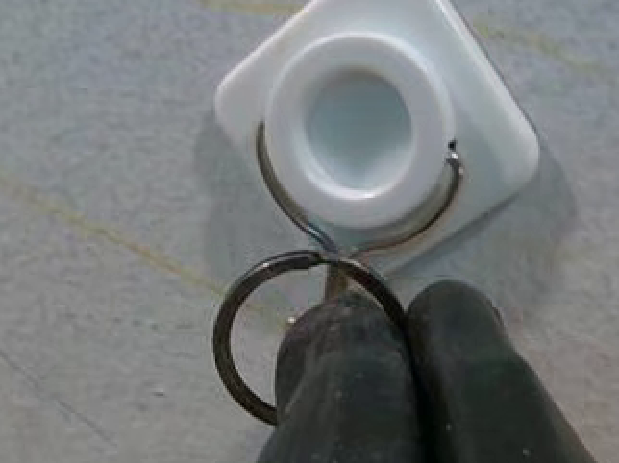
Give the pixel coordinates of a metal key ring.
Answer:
[254,348]

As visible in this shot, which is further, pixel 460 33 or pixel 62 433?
pixel 62 433

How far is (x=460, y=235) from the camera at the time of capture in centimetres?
12.0

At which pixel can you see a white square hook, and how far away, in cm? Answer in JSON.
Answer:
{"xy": [377, 116], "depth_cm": 11.5}

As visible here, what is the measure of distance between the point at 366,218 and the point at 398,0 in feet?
0.103

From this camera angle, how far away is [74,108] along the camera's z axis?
14.4cm

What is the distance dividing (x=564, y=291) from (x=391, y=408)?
5.6 centimetres

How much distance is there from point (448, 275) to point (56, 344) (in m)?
0.083

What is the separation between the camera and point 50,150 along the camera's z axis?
14.8 centimetres

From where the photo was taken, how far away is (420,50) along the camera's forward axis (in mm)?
112

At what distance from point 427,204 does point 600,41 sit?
0.033 m

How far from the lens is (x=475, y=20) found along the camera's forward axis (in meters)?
0.113

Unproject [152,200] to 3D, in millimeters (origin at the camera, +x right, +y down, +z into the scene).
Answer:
(-28, -5, 141)

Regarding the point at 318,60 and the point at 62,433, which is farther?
the point at 62,433

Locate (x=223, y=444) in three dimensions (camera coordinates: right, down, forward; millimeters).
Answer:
(-16, 41, 146)

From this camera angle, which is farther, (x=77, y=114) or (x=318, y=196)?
(x=77, y=114)

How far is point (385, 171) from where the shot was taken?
0.380ft

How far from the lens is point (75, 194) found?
14.7cm

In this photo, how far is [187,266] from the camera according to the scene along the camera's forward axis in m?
0.141
